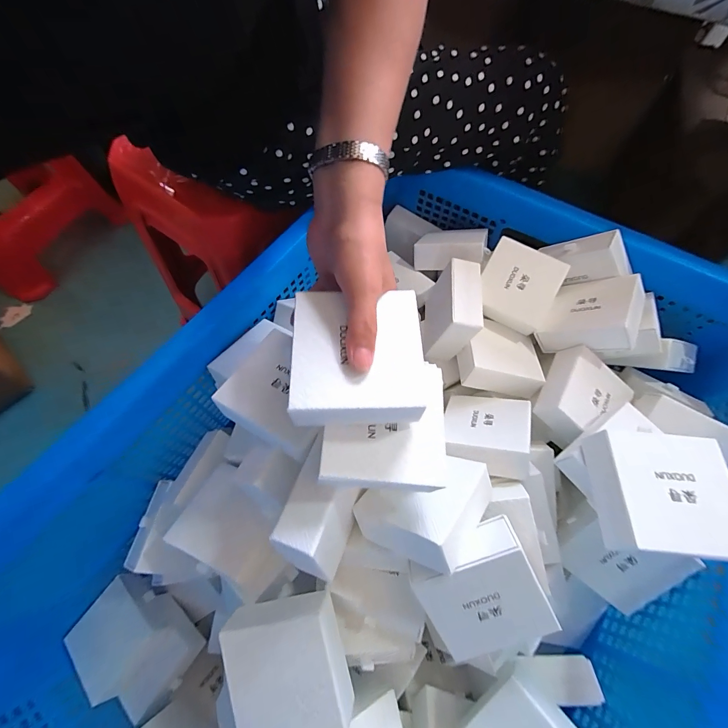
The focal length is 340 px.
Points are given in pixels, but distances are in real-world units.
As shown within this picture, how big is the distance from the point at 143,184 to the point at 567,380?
0.620m

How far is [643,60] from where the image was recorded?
3.525 ft

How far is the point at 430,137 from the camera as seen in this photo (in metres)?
0.407

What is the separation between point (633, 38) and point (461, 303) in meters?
1.404

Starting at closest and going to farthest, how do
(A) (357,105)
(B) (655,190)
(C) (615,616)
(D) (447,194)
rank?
(A) (357,105)
(C) (615,616)
(D) (447,194)
(B) (655,190)

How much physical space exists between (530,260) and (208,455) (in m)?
0.455

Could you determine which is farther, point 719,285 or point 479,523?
point 719,285

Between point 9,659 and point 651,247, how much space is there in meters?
0.851

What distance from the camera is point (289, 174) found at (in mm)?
406

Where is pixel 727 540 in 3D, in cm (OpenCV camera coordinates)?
(26.6, 12.9, 26.1)

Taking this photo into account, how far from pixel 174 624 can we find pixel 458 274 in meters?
0.575

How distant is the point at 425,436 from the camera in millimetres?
254

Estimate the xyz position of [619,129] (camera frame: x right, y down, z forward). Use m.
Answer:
(0.849, -0.781, 1.148)

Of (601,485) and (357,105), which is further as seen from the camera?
(601,485)

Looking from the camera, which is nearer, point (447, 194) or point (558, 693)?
point (558, 693)

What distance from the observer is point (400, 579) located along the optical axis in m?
0.335

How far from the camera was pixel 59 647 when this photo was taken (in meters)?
0.421

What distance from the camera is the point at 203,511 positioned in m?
0.352

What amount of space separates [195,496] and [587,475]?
0.385 meters

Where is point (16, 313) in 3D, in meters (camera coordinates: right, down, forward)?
(-0.967, -0.141, 0.932)

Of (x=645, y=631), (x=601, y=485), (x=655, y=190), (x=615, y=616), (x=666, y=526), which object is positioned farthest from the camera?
(x=655, y=190)

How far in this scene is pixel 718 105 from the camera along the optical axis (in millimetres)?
1051

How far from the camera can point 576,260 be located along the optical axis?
1.441 feet
